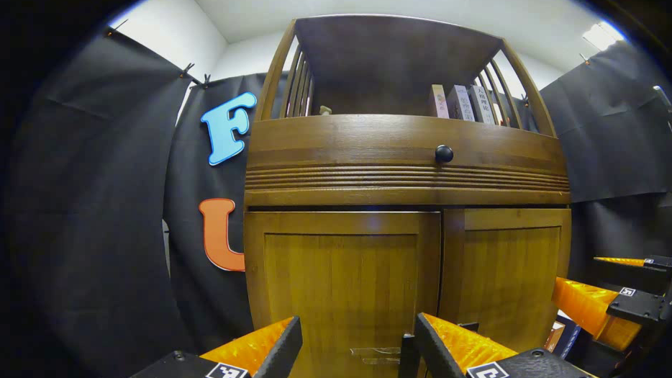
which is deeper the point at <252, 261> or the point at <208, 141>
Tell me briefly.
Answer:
The point at <208, 141> is the more distant one.
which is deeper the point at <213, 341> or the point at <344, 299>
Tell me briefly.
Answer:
The point at <213, 341> is the more distant one.
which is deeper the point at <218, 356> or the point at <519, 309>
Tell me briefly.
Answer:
The point at <519, 309> is the more distant one.
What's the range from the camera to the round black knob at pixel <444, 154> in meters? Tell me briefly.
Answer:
About 0.268 meters from the camera.
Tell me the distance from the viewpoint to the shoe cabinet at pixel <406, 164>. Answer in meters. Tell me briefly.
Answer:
About 0.284 meters.
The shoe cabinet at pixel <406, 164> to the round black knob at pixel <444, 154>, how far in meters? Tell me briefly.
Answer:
Roughly 0.051 meters.
